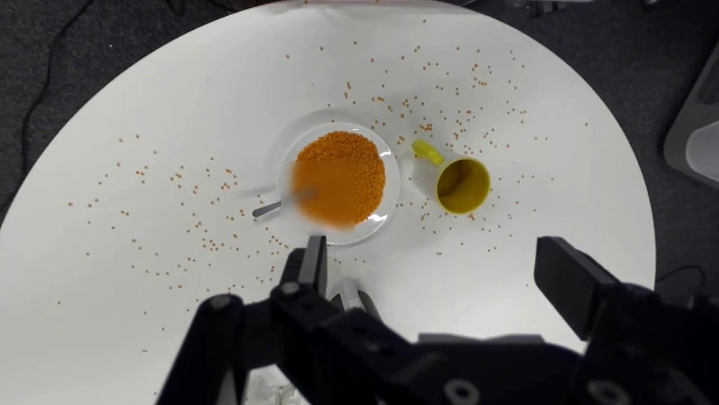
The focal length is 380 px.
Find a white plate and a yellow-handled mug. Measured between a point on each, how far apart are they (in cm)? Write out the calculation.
White plate: at (371, 225), depth ≈ 60.8 cm
Yellow-handled mug: at (453, 179), depth ≈ 61.6 cm
Gap in the image plane ≈ 15.1 cm
Depth gap = 61.6 − 60.8 = 0.8 cm
Total distance = √(gap in the image plane² + depth gap²) = √(15.1² + 0.8²) = 15.1 cm
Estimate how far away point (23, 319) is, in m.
0.553
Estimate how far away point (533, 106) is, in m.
0.626
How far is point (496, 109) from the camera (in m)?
0.614
